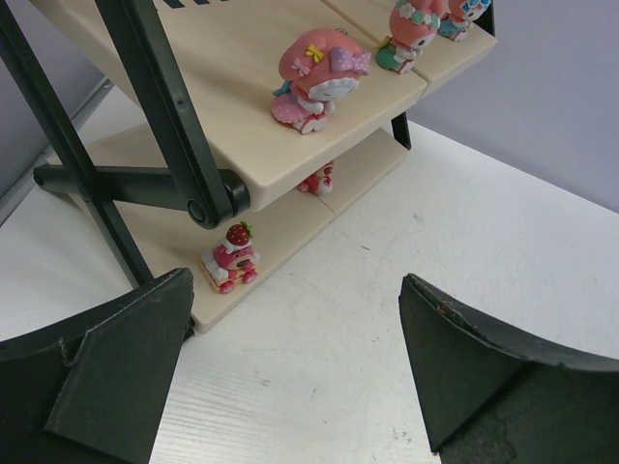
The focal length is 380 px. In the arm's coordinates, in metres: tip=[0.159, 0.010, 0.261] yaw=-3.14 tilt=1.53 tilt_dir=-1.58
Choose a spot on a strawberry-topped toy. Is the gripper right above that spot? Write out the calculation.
Strawberry-topped toy: at (226, 265)
Going straight down, the gripper lands at: (200, 409)
Gap right in the picture: about -0.006 m, after correcting for the viewing angle (in raw pixels, the point is right of the landing spot)
Gap up in the picture: about 0.113 m
Picture right, in the arm's axes = (cos(yaw), sin(yaw)) = (cos(-3.14), sin(-3.14)) = (-1.000, -0.002)
Picture up, in the arm's axes = (-sin(yaw), cos(yaw)) = (0.002, -1.000)
Move = gap right * picture right + gap up * picture up = -0.006 * (-1.000, -0.002) + 0.113 * (0.002, -1.000) = (0.006, -0.113) m
New position = tip + move = (0.159, 0.010) + (0.006, -0.113) = (0.165, -0.103) m
Length of the move = sqrt(0.006^2 + (-0.113)^2) = 0.113 m
Lined up (within 0.02 m)? 0.113 >= 0.02, so no
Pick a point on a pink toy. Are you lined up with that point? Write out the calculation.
Pink toy: at (323, 65)
Going straight down, the gripper lands at: (200, 409)
Gap right in the picture: about -0.003 m
Gap up in the picture: about 0.096 m
Picture right, in the arm's axes = (cos(yaw), sin(yaw)) = (cos(-3.14), sin(-3.14)) = (-1.000, -0.002)
Picture up, in the arm's axes = (-sin(yaw), cos(yaw)) = (0.002, -1.000)
Move = gap right * picture right + gap up * picture up = -0.003 * (-1.000, -0.002) + 0.096 * (0.002, -1.000) = (0.003, -0.096) m
New position = tip + move = (0.159, 0.010) + (0.003, -0.096) = (0.162, -0.086) m
Length of the move = sqrt(0.003^2 + (-0.096)^2) = 0.096 m
Lined up (within 0.02 m)? 0.096 >= 0.02, so no
